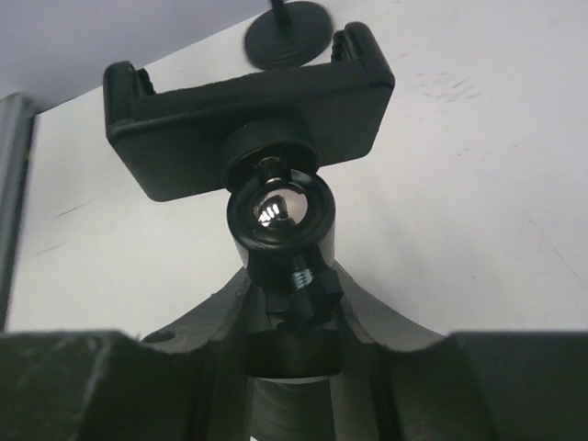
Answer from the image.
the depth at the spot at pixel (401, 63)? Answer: Somewhere near 369 millimeters.
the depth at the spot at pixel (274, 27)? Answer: Somewhere near 440 millimeters.
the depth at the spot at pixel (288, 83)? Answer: Somewhere near 86 millimeters.
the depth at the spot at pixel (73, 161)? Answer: Somewhere near 426 millimeters.
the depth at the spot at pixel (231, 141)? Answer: Somewhere near 90 millimeters.
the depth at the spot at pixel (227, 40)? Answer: Somewhere near 474 millimeters.
